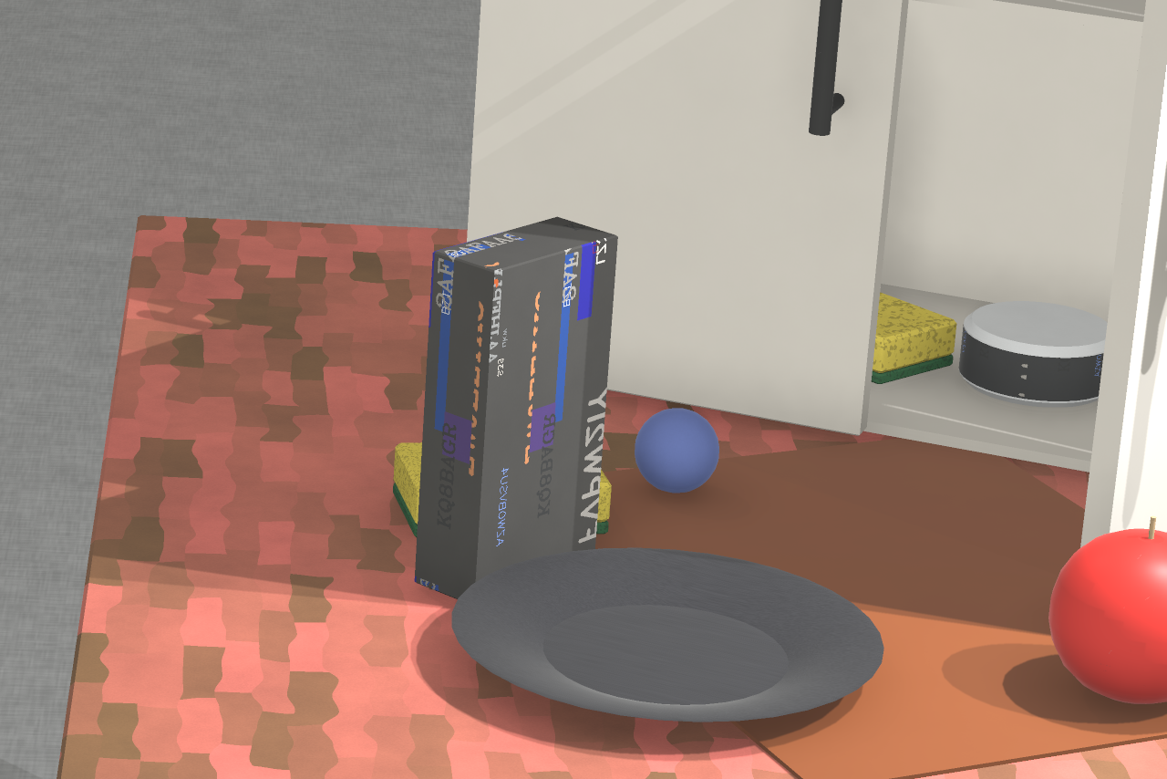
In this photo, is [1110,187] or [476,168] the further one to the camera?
[1110,187]

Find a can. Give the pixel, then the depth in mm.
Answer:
(1034, 353), 2031 mm

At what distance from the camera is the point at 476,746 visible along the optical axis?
1609 mm

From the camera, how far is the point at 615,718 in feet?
5.400

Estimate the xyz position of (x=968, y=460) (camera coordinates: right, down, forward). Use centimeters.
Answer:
(20.2, 3.7, 197.6)

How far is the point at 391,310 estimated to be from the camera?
7.054 ft

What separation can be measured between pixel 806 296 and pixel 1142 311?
30.5 cm

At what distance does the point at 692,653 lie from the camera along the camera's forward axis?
1703 mm

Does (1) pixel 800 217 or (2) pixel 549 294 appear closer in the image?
(2) pixel 549 294

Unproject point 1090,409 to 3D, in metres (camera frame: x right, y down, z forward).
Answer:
(0.276, 0.011, 2.047)

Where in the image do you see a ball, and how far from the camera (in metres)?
(676, 450), 1.877 metres

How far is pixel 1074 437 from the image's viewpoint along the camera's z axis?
200.2 cm

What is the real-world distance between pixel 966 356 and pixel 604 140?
0.239 m

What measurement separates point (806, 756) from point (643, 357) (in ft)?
1.460

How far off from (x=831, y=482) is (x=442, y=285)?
0.999 ft

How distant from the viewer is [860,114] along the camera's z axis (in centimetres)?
193.9

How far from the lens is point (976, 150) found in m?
2.188

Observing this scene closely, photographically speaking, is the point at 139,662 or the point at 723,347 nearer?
the point at 139,662

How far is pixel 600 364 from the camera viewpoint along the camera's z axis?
69.78 inches
